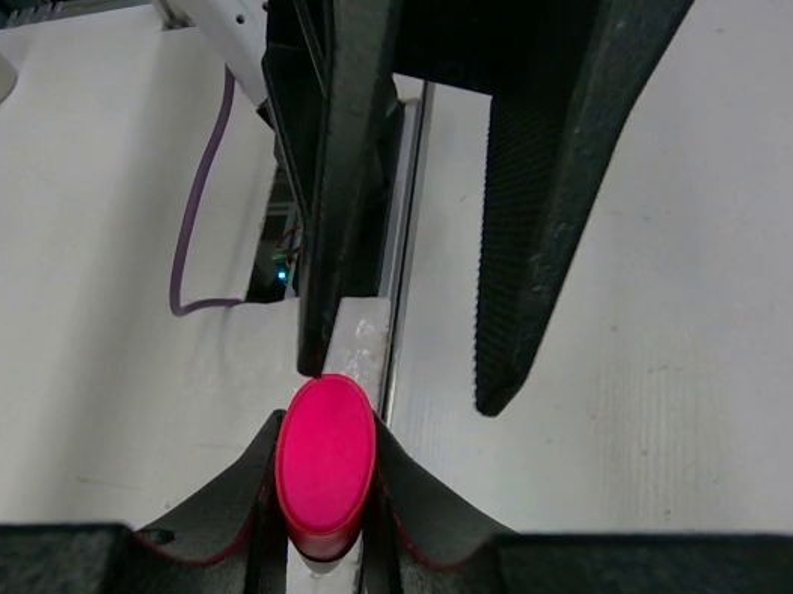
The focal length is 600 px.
Report the longest visible dimension of the pink highlighter at (326, 442). Answer: 1.2in.
Would you mind estimating how wide the pink highlighter at (326, 442) is? Answer: 0.6in.
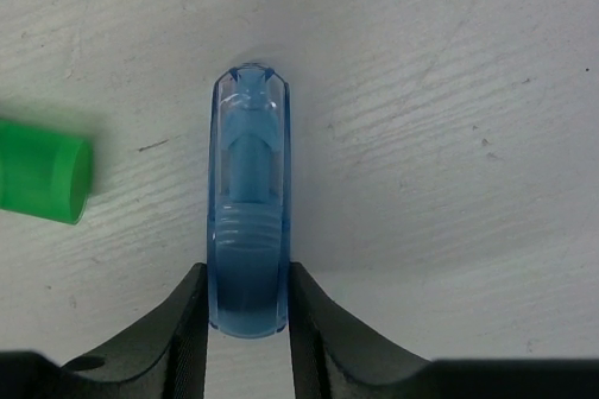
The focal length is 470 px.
Report the longest visible dimension of the blue cap. Answer: 3.1in.
Would you mind estimating how wide the blue cap is? Answer: 0.9in.
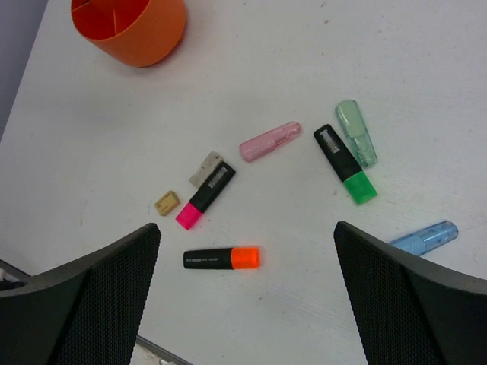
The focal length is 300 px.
Report the longest visible dimension of the green-ended highlighter at (345, 165). Answer: 4.1in.
Would you mind estimating how wide the green-ended highlighter at (345, 165) is? Answer: 1.0in.
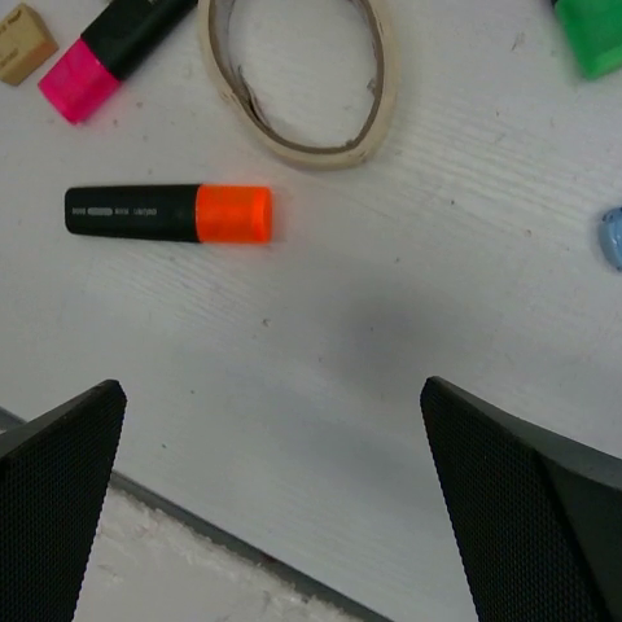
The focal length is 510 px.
Would you mind estimating how wide the orange highlighter at (193, 213) is? Answer: 1.0in.
